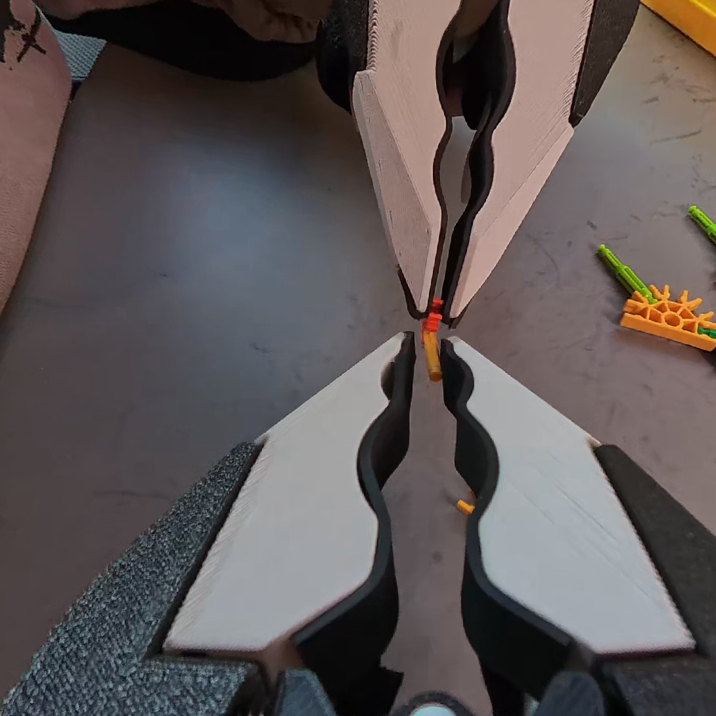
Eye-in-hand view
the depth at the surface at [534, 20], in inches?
5.8 in.

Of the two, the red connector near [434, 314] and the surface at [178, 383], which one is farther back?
The surface at [178, 383].

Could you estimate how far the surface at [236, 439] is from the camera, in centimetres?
20.0 cm.

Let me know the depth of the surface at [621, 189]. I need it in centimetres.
24.3 cm.

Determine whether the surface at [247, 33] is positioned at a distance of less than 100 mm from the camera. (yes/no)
No.

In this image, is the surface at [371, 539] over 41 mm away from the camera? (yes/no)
Yes.

